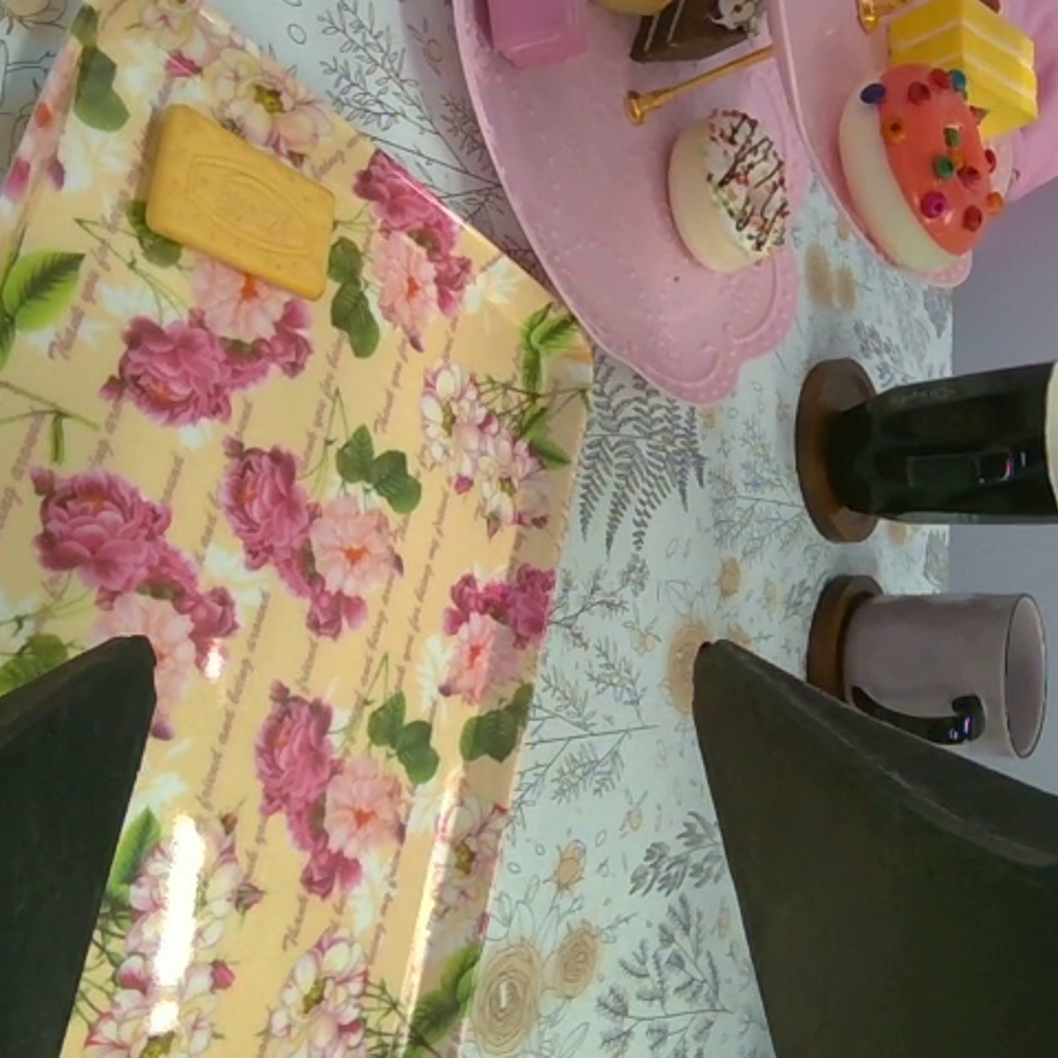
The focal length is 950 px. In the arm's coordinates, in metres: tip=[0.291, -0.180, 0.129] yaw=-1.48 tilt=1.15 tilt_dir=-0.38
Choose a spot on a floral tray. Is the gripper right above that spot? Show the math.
Floral tray: pixel (236, 472)
Going straight down, the gripper lands at: (85, 641)
Gap right in the picture ≈ 0.040 m
Gap up in the picture ≈ 0.047 m
Picture right, in the arm's axes = (cos(yaw), sin(yaw)) = (cos(-1.48), sin(-1.48)) = (0.091, -0.996)
Picture up, in the arm's axes = (-sin(yaw), cos(yaw)) = (0.996, 0.091)
Move = gap right × picture right + gap up × picture up = 0.040 × (0.091, -0.996) + 0.047 × (0.996, 0.091) = (0.050, -0.036) m
New position = tip + move = (0.291, -0.180) + (0.050, -0.036) = (0.341, -0.216) m
Distance to move = √(0.050² + (-0.036)²) = 0.062 m
Lined up (within 0.02 m)? 0.062 ≥ 0.02, so no
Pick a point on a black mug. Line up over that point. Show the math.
Black mug: pixel (957, 450)
Going straight down, the gripper lands at: (85, 641)
Gap right in the picture ≈ 0.410 m
Gap up in the picture ≈ 0.090 m
Picture right, in the arm's axes = (cos(yaw), sin(yaw)) = (cos(-1.48), sin(-1.48)) = (0.091, -0.996)
Picture up, in the arm's axes = (-sin(yaw), cos(yaw)) = (0.996, 0.091)
Move = gap right × picture right + gap up × picture up = 0.410 × (0.091, -0.996) + 0.090 × (0.996, 0.091) = (0.127, -0.400) m
New position = tip + move = (0.291, -0.180) + (0.127, -0.400) = (0.418, -0.580) m
Distance to move = √(0.127² + (-0.400)²) = 0.420 m
Already lined up (within 0.02 m)? 0.420 ≥ 0.02, so no
